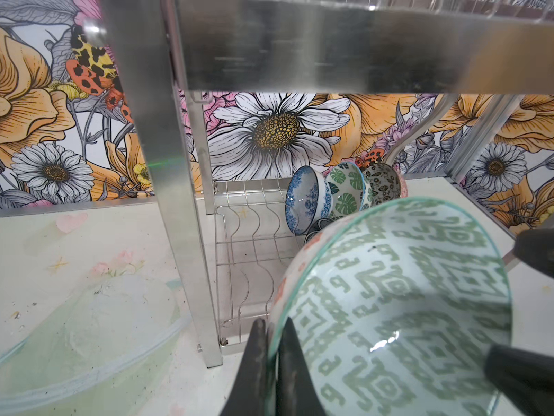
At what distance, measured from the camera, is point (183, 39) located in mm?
82

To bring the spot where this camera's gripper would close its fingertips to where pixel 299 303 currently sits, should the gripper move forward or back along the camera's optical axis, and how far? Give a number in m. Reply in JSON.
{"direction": "forward", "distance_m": 0.030}

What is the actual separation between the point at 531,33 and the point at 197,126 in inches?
12.06

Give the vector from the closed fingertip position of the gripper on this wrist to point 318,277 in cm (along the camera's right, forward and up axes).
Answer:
(2.5, 3.5, 1.2)

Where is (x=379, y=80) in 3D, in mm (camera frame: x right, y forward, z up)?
(47, 107, 55)

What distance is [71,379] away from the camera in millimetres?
290

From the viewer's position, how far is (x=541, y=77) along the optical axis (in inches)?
4.95

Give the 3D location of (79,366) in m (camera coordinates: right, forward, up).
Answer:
(-0.253, 0.299, -0.189)

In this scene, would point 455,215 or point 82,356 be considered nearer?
point 455,215

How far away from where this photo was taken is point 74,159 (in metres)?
0.446

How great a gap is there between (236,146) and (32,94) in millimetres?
340

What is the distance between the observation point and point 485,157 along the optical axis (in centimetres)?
64.7

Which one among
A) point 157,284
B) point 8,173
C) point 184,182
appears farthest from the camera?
point 8,173

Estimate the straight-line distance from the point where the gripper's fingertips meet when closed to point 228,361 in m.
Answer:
0.275

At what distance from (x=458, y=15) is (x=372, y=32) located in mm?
39

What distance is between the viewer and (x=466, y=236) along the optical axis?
11.1 centimetres

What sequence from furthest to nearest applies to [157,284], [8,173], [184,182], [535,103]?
[535,103] > [8,173] > [157,284] > [184,182]

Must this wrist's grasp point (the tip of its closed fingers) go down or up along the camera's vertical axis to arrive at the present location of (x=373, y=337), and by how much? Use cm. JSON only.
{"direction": "down", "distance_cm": 2.3}

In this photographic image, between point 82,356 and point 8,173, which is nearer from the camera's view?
point 82,356

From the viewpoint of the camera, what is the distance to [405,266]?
13.3 cm

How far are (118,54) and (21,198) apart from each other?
0.616 meters

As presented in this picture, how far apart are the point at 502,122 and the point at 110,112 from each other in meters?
0.892

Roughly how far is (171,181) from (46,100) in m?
0.439

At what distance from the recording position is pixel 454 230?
0.111m

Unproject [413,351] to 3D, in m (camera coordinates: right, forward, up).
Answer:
(0.076, 0.134, -0.075)

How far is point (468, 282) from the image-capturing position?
0.397 ft

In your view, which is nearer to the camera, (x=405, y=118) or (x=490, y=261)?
(x=490, y=261)
